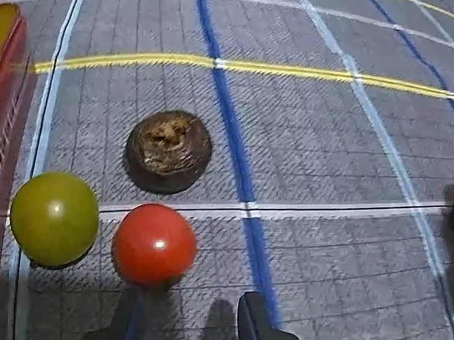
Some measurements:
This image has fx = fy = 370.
breadth of the red tomato seen at column 152, row 247 (cm)	3.1
